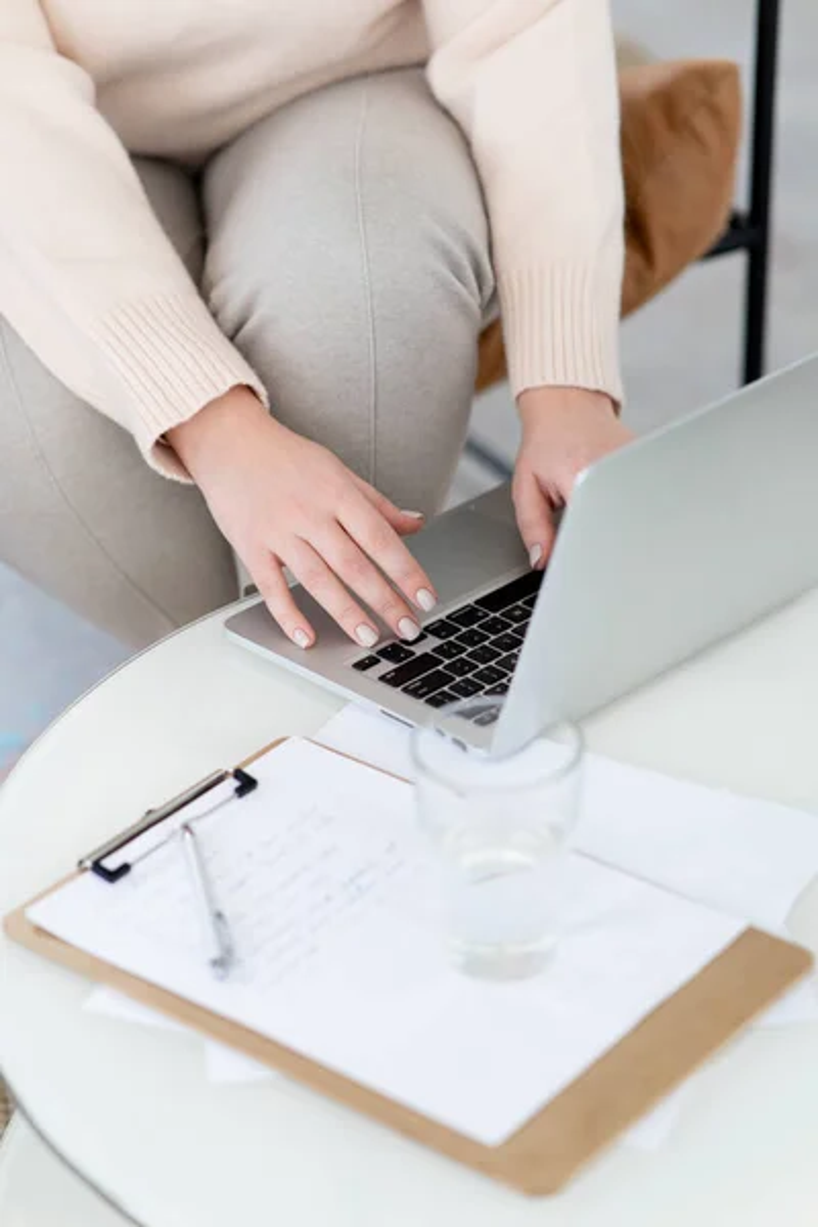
Input: What's the camera depth reading for the laptop keyboard?
[A] 5.4 metres [B] 1.5 metres [C] 2.8 metres
Output: [B] 1.5 metres
Input: What's the camera depth reading for the point at <741, 522>?
[A] 2.7 metres [B] 5.2 metres [C] 1.4 metres [D] 10.1 metres
Output: [C] 1.4 metres
Input: What's the camera depth reading for the clipboard metal clip?
[A] 2.5 metres [B] 1.3 metres [C] 0.7 metres
Output: [B] 1.3 metres
Input: What's the camera depth reading for the sweater cuff at <170, 369>?
[A] 1.0 metres [B] 0.6 metres [C] 1.7 metres [D] 0.3 metres
Output: [C] 1.7 metres
Input: What's the camera depth reading for the clear glass cup?
[A] 1.2 metres [B] 3.9 metres [C] 2.1 metres
Output: [A] 1.2 metres
